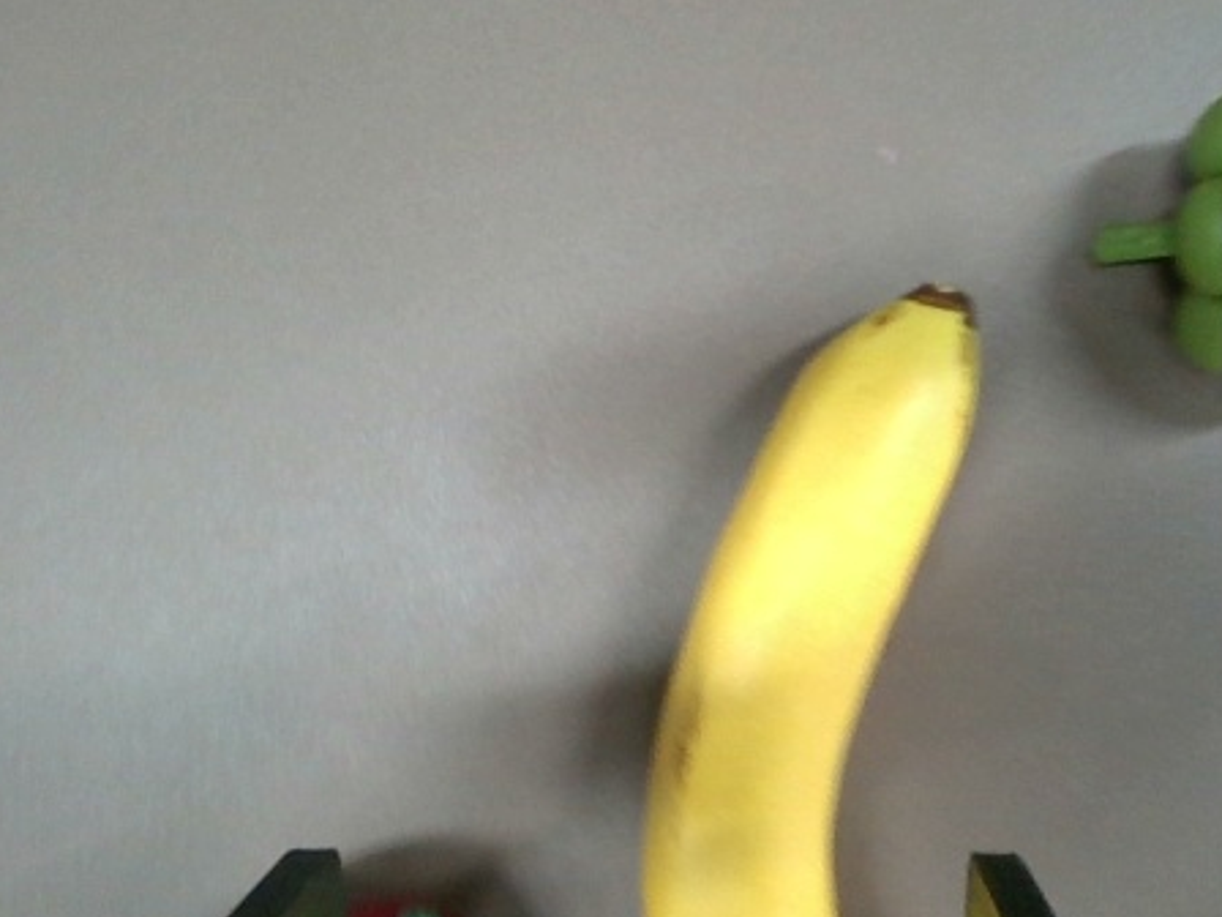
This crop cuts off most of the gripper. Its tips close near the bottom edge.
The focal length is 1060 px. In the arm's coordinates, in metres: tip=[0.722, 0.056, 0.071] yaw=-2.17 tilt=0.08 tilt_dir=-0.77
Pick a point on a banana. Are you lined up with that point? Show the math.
Banana: pixel (781, 746)
Where the gripper would land: (664, 836)
Error right in the image ≈ 0.023 m
Error up in the image ≈ 0.017 m
Image right, in the arm's axes = (cos(yaw), sin(yaw)) = (cos(-2.17), sin(-2.17)) = (-0.564, -0.826)
Image up, in the arm's axes = (-sin(yaw), cos(yaw)) = (0.826, -0.564)
Move = error right × image right + error up × image up = 0.023 × (-0.564, -0.826) + 0.017 × (0.826, -0.564) = (0.001, -0.029) m
New position = tip + move = (0.722, 0.056) + (0.001, -0.029) = (0.723, 0.027) m
Length of the move = √(0.001² + (-0.029)²) = 0.029 m
Lined up (within 0.02 m)? 0.029 ≥ 0.02, so no
